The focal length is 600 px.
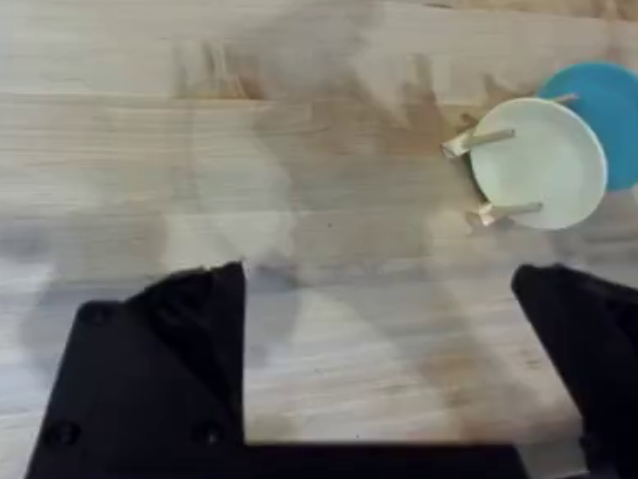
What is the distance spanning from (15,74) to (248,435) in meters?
0.329

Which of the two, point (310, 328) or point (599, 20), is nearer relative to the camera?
point (310, 328)

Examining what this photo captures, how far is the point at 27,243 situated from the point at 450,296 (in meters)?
0.364

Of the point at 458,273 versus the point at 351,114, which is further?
the point at 458,273

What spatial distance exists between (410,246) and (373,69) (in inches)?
6.27

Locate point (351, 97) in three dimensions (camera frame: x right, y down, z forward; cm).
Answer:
(2.7, -12.3, 52.2)

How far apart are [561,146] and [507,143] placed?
0.147 ft

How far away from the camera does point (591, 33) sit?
0.637 m

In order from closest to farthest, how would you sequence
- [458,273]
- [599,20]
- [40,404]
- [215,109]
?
[40,404] → [215,109] → [458,273] → [599,20]

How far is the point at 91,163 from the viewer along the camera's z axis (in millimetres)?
429

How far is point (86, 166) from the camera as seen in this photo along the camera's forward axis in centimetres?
42.7

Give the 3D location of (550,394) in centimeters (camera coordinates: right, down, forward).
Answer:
(21.9, 14.8, 60.6)

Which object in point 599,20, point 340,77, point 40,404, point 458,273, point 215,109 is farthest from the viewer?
point 599,20

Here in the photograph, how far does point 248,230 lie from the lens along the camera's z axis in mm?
481

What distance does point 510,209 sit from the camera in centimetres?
54.4

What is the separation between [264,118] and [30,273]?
0.718ft

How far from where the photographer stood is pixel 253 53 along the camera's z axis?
484 millimetres

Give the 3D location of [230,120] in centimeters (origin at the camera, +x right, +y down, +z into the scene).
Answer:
(-7.2, -9.6, 47.5)

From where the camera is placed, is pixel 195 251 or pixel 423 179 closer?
pixel 195 251

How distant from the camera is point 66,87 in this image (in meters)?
0.422

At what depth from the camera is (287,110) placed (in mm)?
497

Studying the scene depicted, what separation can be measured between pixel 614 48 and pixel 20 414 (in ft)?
2.132

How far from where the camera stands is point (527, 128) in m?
0.505
